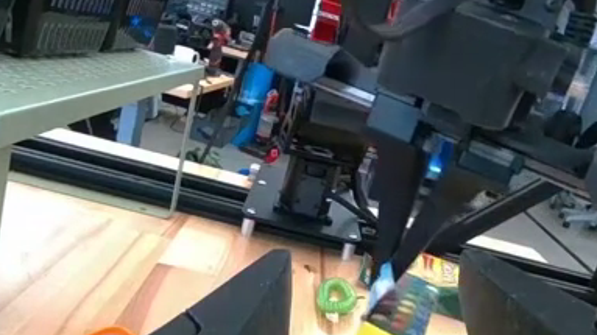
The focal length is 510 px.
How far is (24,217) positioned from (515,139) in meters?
0.399

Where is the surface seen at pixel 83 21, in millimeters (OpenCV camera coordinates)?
(-134, -92, 329)

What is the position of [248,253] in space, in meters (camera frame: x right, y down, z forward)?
(-0.046, 0.081, 0.477)

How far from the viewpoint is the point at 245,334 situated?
71 mm

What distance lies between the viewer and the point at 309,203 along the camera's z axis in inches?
21.08

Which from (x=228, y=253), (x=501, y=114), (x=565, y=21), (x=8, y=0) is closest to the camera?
(x=501, y=114)

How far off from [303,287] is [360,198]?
153mm

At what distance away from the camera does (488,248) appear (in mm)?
602

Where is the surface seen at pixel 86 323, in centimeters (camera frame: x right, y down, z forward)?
(-13.4, 9.9, 32.4)

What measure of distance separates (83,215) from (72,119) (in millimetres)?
265

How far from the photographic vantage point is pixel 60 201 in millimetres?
485

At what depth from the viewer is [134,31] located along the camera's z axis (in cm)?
42.2

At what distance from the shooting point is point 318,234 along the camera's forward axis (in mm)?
518

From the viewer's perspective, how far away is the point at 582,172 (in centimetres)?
19.8

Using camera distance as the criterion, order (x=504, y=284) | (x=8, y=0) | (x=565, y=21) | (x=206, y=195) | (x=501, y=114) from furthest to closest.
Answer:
(x=206, y=195)
(x=8, y=0)
(x=565, y=21)
(x=501, y=114)
(x=504, y=284)

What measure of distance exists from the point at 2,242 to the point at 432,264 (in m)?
0.370

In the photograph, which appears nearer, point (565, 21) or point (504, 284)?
point (504, 284)

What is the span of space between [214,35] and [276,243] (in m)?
2.027

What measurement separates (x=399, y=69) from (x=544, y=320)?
129 millimetres

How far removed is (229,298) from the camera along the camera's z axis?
0.267 ft

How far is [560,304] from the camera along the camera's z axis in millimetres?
73

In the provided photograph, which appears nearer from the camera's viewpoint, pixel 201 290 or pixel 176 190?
pixel 201 290
